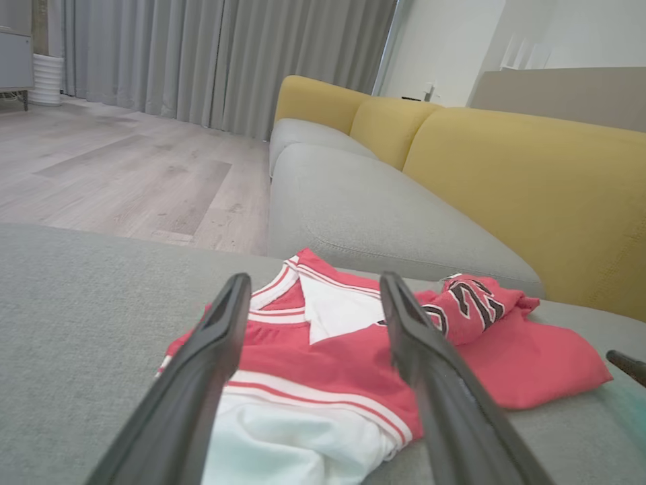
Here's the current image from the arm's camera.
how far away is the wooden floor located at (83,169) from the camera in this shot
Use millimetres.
1475 millimetres

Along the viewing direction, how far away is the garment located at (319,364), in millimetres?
210 millimetres

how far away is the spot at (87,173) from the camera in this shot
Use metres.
1.444 metres

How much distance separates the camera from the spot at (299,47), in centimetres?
319.0 centimetres

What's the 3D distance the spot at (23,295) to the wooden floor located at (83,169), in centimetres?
157.1 centimetres

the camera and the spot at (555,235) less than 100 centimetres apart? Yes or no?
Yes

